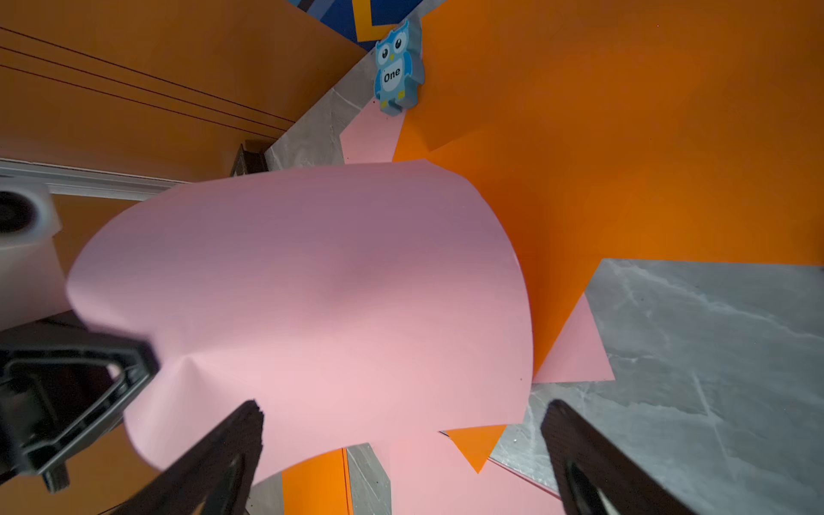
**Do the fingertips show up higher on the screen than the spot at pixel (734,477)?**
Yep.

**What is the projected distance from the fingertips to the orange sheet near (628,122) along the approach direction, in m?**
I'd say 0.125 metres.

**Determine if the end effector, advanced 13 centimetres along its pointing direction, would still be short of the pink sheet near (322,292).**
nope

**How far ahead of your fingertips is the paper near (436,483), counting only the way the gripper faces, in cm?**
It's 9.0 centimetres.

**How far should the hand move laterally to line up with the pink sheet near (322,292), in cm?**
Should be 4.0 centimetres left.

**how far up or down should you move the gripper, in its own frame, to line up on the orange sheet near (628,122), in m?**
Move the gripper 0.075 metres up.

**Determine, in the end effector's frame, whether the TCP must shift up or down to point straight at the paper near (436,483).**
Go down.

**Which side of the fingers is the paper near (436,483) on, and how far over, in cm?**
3.0 centimetres right, roughly.

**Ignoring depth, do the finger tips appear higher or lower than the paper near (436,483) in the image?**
The finger tips are higher in the image.

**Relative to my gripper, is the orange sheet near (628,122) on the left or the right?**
right

